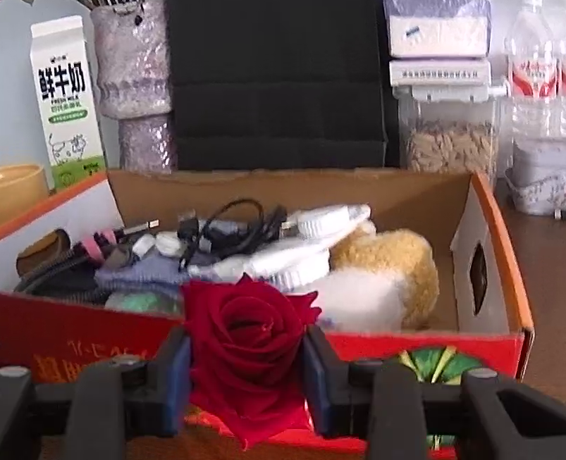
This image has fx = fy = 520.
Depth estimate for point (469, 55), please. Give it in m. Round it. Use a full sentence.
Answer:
The range from the camera to point (469, 55) is 0.46 meters.
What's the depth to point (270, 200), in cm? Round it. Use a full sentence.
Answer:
Point (270, 200) is at a depth of 43 centimeters.
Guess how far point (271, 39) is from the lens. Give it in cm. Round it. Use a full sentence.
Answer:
Along the camera's viewing axis, point (271, 39) is 55 centimeters out.
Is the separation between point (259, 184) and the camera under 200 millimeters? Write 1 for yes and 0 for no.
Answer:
0
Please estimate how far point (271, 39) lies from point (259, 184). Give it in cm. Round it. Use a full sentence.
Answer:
The vector from point (271, 39) to point (259, 184) has a length of 21 centimeters.
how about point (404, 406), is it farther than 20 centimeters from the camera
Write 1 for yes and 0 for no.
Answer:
0
